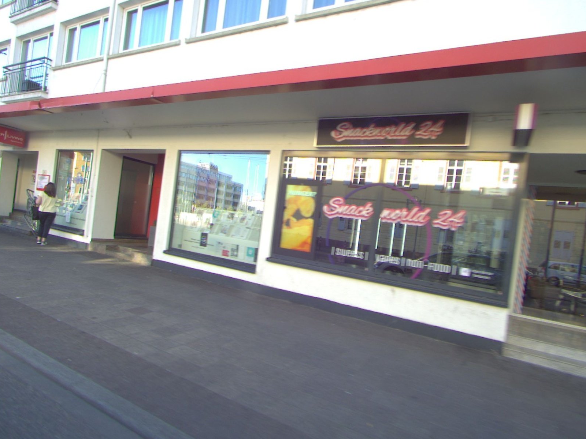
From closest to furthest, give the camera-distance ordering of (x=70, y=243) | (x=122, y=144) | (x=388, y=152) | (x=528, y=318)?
(x=388, y=152) < (x=528, y=318) < (x=122, y=144) < (x=70, y=243)

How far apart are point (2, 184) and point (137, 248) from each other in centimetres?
732

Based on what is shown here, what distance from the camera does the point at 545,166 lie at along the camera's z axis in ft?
19.2

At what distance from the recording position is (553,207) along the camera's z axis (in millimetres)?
11498

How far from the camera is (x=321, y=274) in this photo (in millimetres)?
6524

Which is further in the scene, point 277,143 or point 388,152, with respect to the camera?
point 277,143

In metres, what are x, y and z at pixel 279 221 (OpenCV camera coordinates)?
(-0.28, 0.05, 7.06)

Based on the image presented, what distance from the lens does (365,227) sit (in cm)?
915

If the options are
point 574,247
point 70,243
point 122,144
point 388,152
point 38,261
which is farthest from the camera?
point 574,247

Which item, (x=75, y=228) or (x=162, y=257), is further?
(x=75, y=228)

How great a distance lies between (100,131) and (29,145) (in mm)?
3891

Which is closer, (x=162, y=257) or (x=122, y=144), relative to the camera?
(x=162, y=257)

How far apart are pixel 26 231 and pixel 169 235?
6486 millimetres

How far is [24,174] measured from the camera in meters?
15.9

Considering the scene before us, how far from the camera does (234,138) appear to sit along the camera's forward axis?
7.71 meters

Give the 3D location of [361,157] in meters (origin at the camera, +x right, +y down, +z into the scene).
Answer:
(1.17, -1.03, 6.32)

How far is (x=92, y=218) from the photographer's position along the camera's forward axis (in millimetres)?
9969

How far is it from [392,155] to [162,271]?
5.54 m

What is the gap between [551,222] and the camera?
37.7 feet

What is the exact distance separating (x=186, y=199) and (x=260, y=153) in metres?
2.62

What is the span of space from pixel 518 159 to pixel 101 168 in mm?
9863

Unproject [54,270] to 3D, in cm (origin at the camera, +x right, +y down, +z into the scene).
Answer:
(-469, 98, 689)

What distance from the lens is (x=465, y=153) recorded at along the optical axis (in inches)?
221
